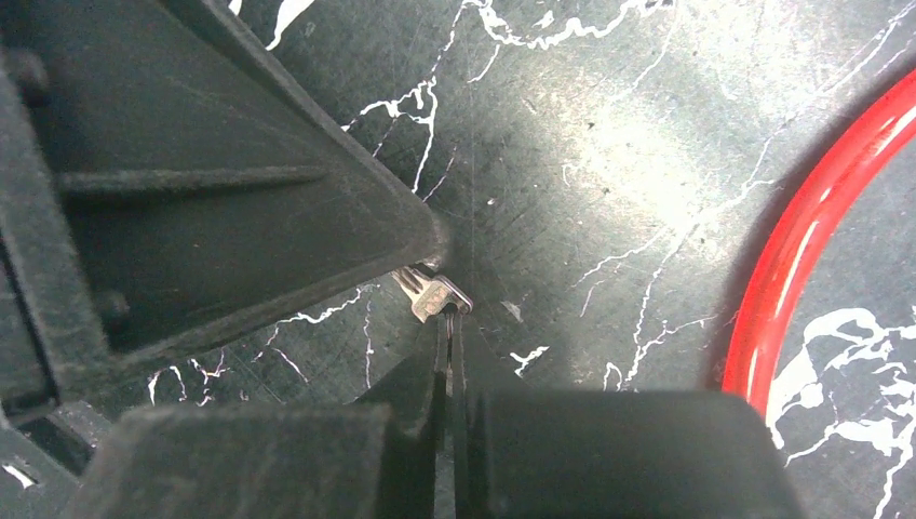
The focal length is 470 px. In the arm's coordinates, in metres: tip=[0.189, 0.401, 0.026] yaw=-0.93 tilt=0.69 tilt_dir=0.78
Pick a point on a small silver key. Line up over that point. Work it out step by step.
Small silver key: pixel (433, 292)
Where the gripper would land: (437, 312)
Error right in the image ≈ 0.000 m
Error up in the image ≈ 0.009 m
Image right, in the arm's axes = (cos(yaw), sin(yaw)) = (cos(-0.93), sin(-0.93)) = (0.598, -0.802)
Image up, in the arm's axes = (-sin(yaw), cos(yaw)) = (0.802, 0.598)
Move = error right × image right + error up × image up = 0.000 × (0.598, -0.802) + 0.009 × (0.802, 0.598) = (0.007, 0.005) m
New position = tip + move = (0.189, 0.401) + (0.007, 0.005) = (0.196, 0.406) m
Length of the move = √(0.007² + 0.005²) = 0.009 m
Lined up to begin with (within 0.02 m)? 0.009 < 0.02, so yes
